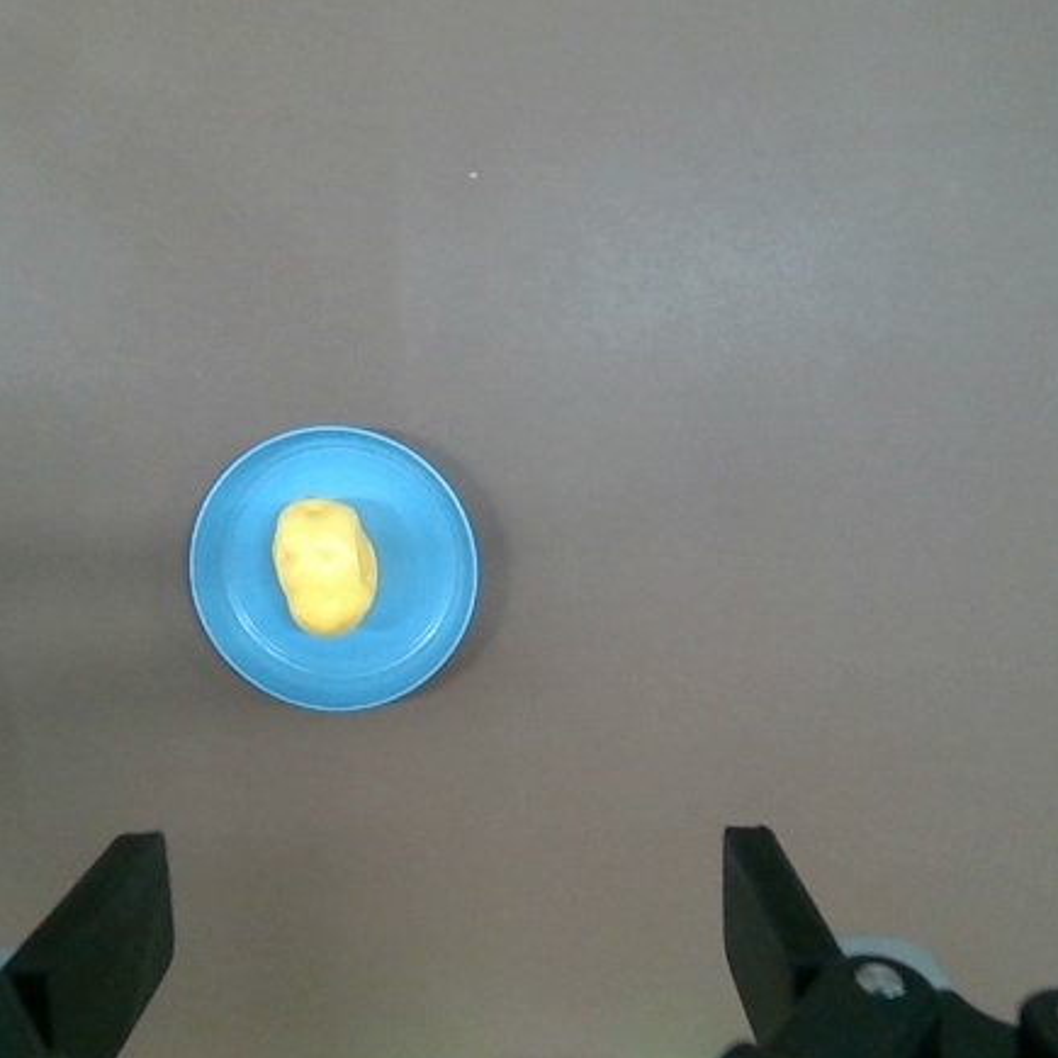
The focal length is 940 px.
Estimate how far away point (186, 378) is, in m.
0.648
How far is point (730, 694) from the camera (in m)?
0.666
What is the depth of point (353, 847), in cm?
68.7
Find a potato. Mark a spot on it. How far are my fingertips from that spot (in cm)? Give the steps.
Where the fingertips would meet: at (447, 845), depth ≈ 16.4 cm
Potato: at (327, 563), depth ≈ 60.5 cm
Forward = object depth - fingertip depth = 60.5 - 16.4 = 44.1 cm
Right of the fingertips ≈ -10.6 cm
Down from the fingertips ≈ -2.1 cm
Straight-line distance = sqrt(forward^2 + right^2 + down^2) = sqrt(44.1^2 + (-10.6)^2 + (-2.1)^2) = 45.4 cm
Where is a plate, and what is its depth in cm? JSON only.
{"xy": [434, 575], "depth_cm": 64.8}
